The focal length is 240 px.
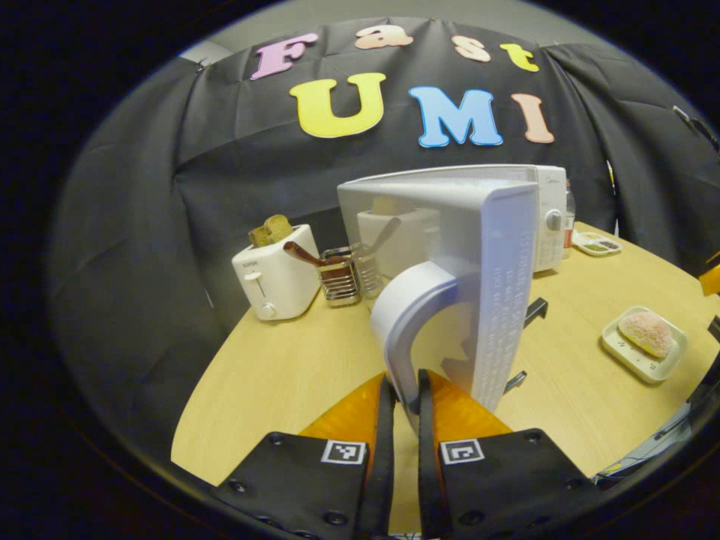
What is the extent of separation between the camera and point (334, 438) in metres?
0.07

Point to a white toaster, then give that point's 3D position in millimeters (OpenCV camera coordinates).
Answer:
[275, 271], at (-161, 3, 434)

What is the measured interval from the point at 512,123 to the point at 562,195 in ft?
2.15

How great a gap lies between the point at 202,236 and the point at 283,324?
0.58 meters

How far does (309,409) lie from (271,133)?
0.89 metres

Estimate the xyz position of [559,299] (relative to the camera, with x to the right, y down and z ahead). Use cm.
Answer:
(36.4, 6.2, 32.5)

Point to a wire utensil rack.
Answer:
(338, 275)

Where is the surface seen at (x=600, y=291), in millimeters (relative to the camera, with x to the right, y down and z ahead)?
(476, 47, 295)

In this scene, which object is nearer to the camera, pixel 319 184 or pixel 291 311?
pixel 291 311

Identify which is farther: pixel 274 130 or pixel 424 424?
pixel 274 130

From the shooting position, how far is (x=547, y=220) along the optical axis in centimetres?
34.8

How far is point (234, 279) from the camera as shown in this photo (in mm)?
814

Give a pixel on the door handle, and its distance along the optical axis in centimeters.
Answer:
(404, 315), 9.2 centimeters

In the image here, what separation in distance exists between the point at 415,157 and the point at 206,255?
87.1cm

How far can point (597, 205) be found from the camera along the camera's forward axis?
68.6 cm

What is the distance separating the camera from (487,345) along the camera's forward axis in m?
0.10

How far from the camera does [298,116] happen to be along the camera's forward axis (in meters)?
0.66

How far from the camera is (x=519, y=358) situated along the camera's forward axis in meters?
0.25

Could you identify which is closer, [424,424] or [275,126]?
[424,424]

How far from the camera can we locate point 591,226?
0.56m
